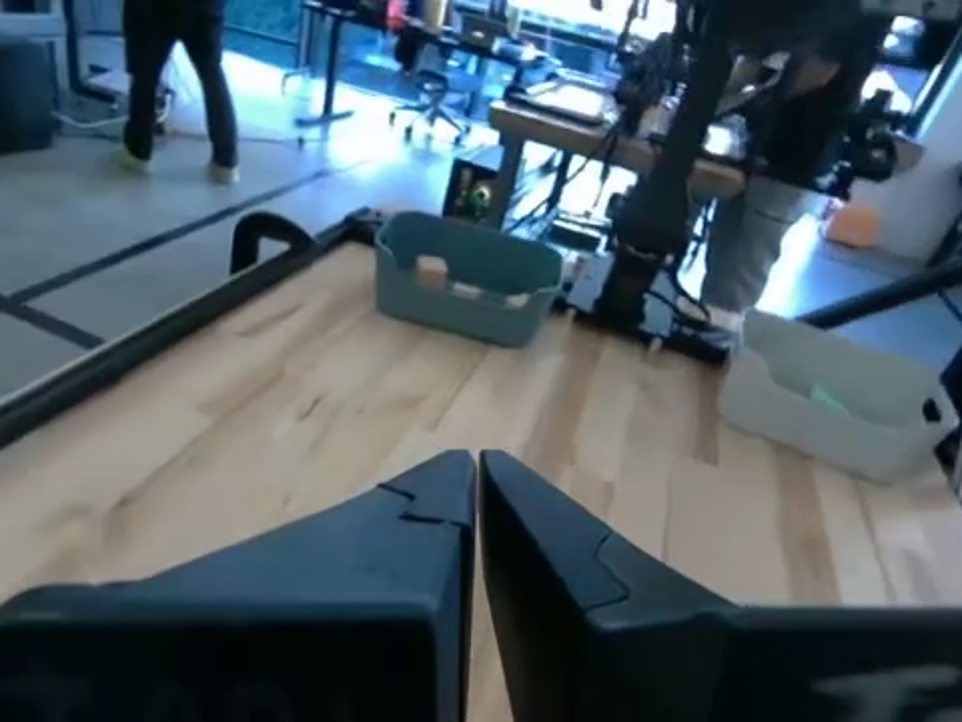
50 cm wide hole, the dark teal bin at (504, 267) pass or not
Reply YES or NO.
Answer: YES
